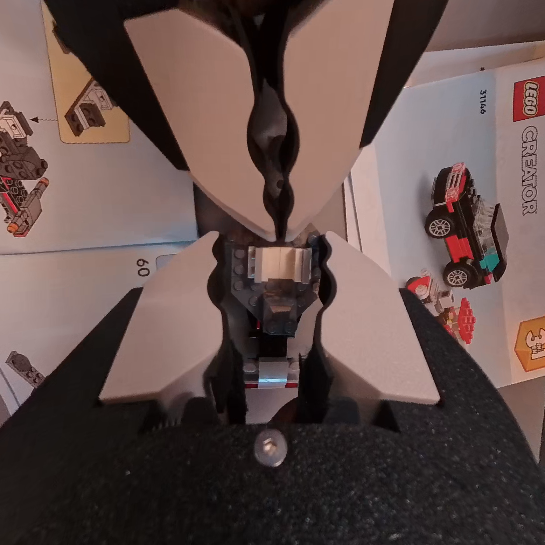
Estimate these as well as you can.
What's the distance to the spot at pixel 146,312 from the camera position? approximately 8 centimeters
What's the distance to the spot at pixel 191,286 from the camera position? approximately 9 centimeters
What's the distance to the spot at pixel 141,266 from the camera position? approximately 16 centimeters
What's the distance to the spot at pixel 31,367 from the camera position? approximately 17 centimeters
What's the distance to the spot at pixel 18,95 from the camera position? approximately 13 centimeters
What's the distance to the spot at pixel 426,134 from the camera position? approximately 15 centimeters
